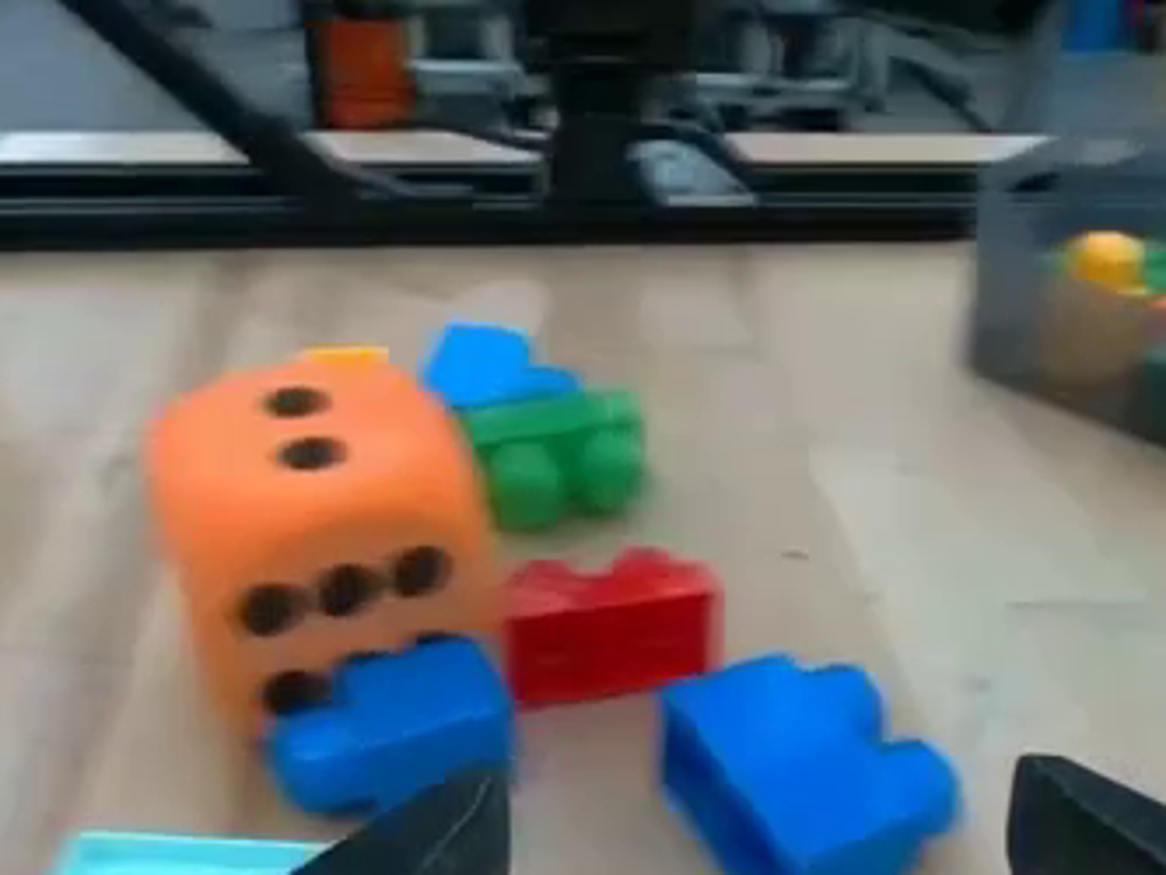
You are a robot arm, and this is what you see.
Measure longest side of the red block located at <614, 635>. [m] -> Approximately 0.061 m
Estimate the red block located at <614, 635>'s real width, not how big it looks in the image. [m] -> Approximately 0.037 m
